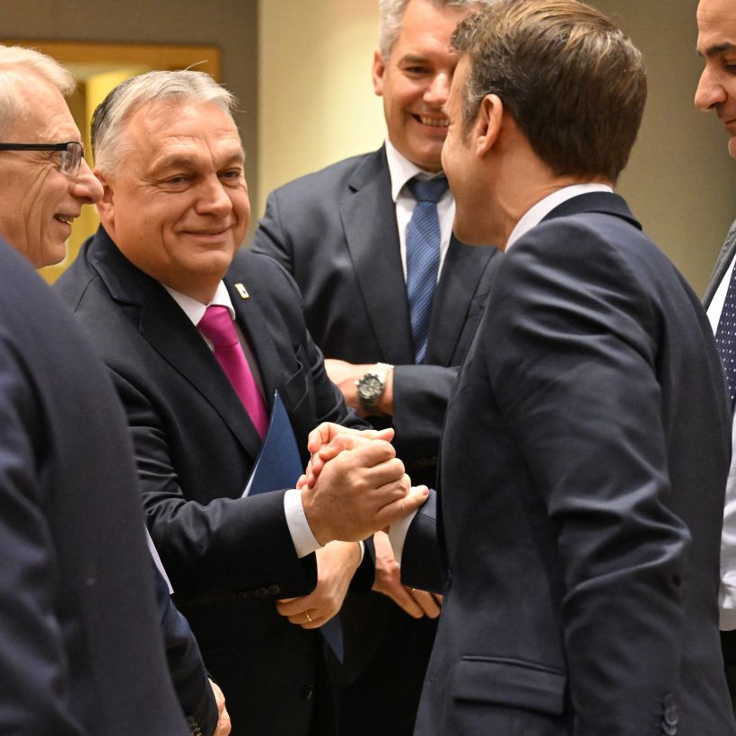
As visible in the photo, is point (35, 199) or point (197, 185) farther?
point (197, 185)

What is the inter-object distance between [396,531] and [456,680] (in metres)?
0.58

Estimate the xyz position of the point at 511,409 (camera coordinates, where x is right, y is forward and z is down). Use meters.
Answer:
(0.18, 1.74, 0.05)

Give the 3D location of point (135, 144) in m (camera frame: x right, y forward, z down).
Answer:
(-0.40, 2.42, -0.39)

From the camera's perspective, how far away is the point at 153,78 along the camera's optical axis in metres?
2.45

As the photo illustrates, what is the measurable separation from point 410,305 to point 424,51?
2.00ft

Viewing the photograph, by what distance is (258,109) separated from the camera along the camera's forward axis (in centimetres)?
790

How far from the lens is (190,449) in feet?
7.67

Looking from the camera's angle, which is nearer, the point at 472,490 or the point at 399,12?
the point at 472,490

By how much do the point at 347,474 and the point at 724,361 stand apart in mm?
741

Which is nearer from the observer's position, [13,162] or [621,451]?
[621,451]

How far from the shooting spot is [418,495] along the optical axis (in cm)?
230

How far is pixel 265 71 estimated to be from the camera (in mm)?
7593

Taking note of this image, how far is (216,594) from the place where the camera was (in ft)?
7.49

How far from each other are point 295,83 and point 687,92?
2489 mm

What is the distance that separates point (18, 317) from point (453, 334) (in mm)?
1906

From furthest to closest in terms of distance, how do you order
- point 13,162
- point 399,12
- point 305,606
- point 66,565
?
point 399,12, point 305,606, point 13,162, point 66,565

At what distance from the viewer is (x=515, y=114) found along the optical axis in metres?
1.90

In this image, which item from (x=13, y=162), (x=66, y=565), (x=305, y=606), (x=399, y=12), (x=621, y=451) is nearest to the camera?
(x=66, y=565)

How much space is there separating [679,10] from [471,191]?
675cm

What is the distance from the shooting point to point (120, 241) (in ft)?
8.00

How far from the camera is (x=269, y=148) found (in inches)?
296

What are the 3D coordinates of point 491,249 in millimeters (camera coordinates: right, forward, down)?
(271, 3065, -259)
